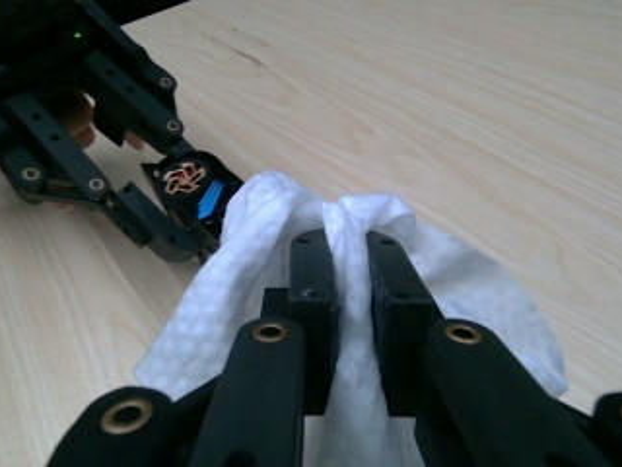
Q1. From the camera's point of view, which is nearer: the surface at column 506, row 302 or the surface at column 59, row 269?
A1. the surface at column 506, row 302

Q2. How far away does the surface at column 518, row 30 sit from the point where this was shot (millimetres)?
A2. 356 millimeters

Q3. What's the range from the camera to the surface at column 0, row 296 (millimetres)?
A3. 210 millimeters

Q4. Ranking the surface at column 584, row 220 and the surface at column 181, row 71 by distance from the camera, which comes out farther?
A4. the surface at column 181, row 71

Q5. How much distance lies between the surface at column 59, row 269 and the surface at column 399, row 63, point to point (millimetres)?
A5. 281 millimeters

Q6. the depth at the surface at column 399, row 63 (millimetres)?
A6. 337 millimeters

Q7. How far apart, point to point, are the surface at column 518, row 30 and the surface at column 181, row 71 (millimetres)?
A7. 287 millimeters

